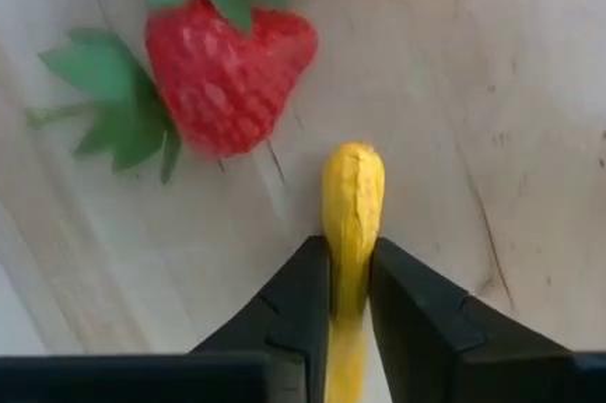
The strawberry @ (x=226, y=70) — how wide is it in reality?
0.026 metres
distance camera the strawberry @ (x=226, y=70)
0.076 metres
